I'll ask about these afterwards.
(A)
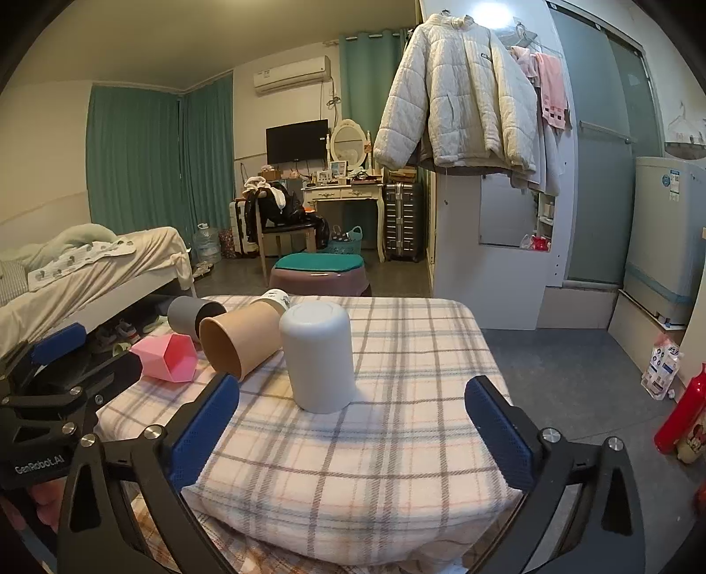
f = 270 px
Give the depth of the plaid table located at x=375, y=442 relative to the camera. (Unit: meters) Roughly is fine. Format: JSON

{"value_m": 0.22}

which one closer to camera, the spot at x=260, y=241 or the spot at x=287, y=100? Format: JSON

{"value": "spot at x=260, y=241"}

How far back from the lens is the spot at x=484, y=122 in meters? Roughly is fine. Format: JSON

{"value_m": 0.77}

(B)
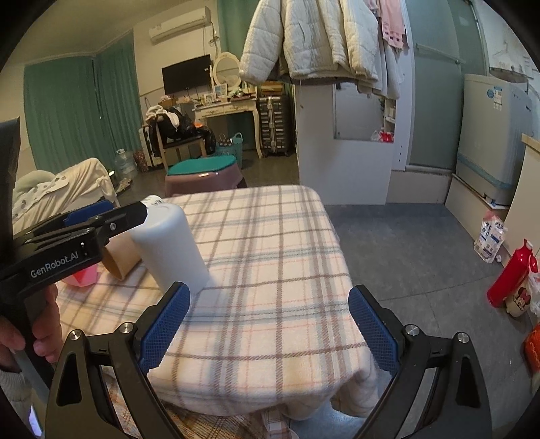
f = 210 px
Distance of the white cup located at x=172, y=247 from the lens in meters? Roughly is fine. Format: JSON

{"value_m": 0.19}

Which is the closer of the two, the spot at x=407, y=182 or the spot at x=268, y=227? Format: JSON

{"value": "spot at x=268, y=227"}

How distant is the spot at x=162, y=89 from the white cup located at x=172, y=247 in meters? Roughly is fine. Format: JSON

{"value_m": 3.10}

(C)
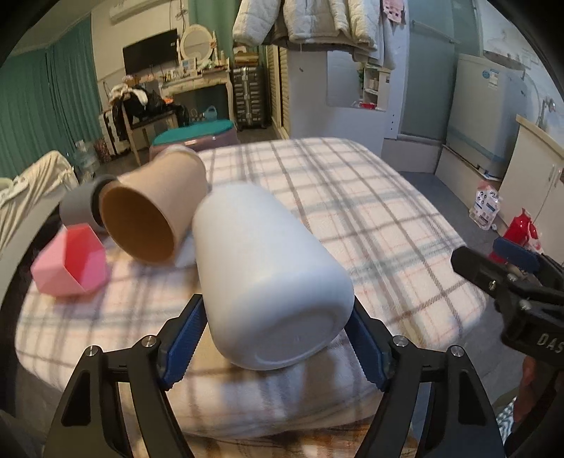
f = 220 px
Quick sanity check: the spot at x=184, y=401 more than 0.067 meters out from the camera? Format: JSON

{"value": true}

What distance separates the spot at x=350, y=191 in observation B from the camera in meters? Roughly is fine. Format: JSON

{"value_m": 1.25}

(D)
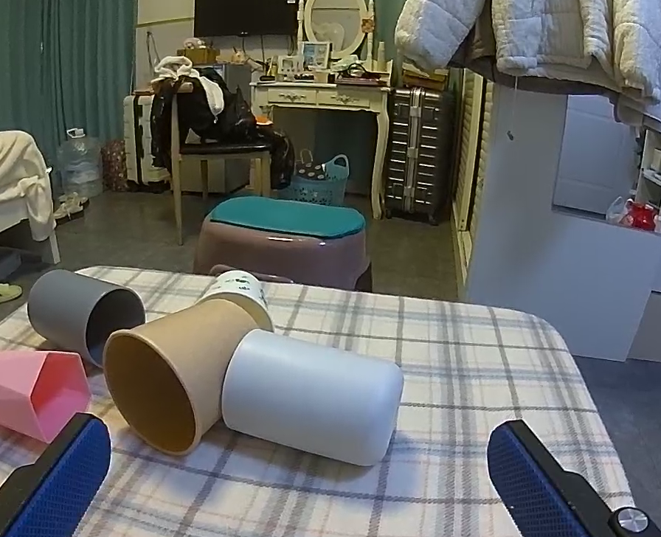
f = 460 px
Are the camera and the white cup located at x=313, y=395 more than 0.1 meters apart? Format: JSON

{"value": true}

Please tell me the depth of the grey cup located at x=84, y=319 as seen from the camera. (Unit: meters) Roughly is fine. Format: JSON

{"value_m": 0.31}

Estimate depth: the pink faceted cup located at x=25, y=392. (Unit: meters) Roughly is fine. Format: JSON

{"value_m": 0.23}

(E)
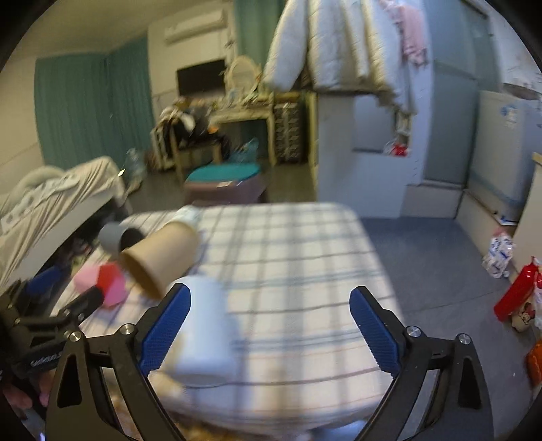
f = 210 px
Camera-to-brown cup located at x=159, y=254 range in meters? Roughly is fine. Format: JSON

{"value_m": 0.24}

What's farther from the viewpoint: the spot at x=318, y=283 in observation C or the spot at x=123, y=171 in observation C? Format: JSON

{"value": "spot at x=123, y=171 in observation C"}

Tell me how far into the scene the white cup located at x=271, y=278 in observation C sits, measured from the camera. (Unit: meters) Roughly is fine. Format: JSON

{"value_m": 0.08}

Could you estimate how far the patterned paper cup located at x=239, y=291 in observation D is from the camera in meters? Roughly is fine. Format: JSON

{"value_m": 0.34}

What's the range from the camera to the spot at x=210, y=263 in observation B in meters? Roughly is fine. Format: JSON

{"value_m": 0.28}

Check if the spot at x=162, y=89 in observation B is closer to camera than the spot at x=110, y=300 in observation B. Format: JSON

{"value": false}

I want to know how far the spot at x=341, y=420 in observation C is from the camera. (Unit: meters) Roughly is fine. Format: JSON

{"value_m": 0.09}

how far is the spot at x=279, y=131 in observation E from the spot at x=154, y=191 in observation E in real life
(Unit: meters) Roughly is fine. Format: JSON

{"value_m": 1.51}

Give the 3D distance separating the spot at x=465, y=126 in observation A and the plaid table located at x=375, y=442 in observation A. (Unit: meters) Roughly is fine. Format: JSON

{"value_m": 1.06}

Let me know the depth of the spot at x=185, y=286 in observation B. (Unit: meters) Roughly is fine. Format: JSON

{"value_m": 0.11}

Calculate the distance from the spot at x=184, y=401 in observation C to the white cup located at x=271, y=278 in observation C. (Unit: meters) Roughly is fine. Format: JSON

{"value_m": 0.11}

